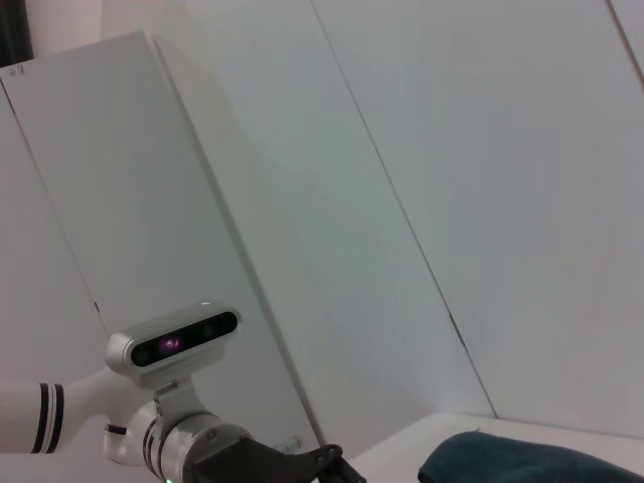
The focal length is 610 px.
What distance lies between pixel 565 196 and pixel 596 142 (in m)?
0.065

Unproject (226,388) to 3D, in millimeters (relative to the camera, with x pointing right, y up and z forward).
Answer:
(-260, -371, 1560)

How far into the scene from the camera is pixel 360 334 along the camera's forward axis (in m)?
1.076

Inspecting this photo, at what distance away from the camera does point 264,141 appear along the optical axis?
1154mm

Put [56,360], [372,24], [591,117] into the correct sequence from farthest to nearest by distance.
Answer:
[56,360] > [372,24] > [591,117]

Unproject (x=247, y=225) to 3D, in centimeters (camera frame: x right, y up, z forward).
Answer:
(-19.6, 4.3, 145.9)

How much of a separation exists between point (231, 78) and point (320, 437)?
882mm

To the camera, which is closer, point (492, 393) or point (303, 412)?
point (492, 393)

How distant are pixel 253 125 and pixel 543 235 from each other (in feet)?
2.322

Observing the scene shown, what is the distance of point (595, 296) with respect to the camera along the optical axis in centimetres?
57.2

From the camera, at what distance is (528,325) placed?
670mm

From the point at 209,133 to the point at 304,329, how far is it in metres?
0.551

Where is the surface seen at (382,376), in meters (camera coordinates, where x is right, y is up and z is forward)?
(0.094, -0.230, 1.055)

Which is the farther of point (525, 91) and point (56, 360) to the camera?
point (56, 360)

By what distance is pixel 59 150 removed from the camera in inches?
63.20

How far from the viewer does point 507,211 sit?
63.4cm

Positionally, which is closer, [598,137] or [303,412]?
[598,137]

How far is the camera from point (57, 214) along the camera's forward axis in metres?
1.571

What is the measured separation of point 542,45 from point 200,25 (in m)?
0.864

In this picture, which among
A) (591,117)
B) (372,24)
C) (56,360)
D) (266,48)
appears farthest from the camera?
(56,360)

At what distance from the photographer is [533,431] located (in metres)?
0.719

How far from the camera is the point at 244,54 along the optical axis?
1.084m

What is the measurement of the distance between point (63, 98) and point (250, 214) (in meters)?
0.652
